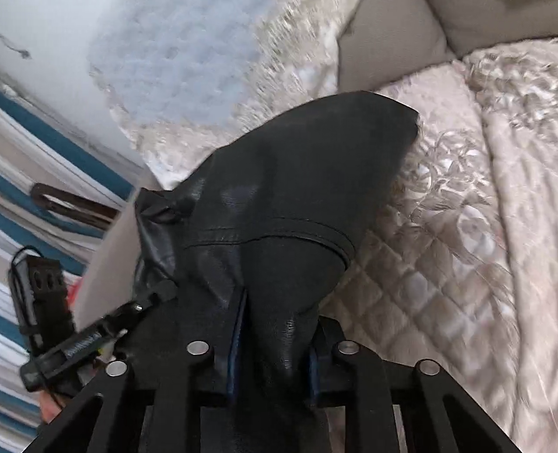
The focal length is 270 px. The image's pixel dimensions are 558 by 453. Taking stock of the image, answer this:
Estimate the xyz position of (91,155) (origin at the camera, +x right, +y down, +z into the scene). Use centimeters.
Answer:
(-106.0, -41.2, 123.3)

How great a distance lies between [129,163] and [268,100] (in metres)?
1.390

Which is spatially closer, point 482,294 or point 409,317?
point 482,294

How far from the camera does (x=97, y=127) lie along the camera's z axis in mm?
1148

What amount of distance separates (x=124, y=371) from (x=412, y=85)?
1.211ft

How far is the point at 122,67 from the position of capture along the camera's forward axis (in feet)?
1.505

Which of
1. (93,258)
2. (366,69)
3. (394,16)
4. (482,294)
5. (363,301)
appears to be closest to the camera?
(482,294)

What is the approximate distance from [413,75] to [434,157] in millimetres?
166

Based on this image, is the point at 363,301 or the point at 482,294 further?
the point at 363,301

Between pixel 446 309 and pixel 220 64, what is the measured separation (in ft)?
1.379

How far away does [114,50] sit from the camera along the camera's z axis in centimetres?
43.0

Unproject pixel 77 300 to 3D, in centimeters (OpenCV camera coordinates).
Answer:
(-50.1, 18.5, 52.0)

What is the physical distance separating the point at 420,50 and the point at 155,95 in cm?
49.7

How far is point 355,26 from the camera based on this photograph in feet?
0.863

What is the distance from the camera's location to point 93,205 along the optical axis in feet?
2.761

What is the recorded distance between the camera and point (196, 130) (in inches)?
19.02

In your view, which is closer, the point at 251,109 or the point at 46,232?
the point at 251,109

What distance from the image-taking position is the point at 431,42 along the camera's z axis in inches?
10.35

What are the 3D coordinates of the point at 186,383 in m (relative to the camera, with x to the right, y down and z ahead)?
(-0.024, 0.042, 0.060)

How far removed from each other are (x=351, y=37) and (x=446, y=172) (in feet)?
0.725

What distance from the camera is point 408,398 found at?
0.062 m

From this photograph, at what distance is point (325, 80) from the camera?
0.327m

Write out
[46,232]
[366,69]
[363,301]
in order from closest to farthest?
[363,301], [366,69], [46,232]
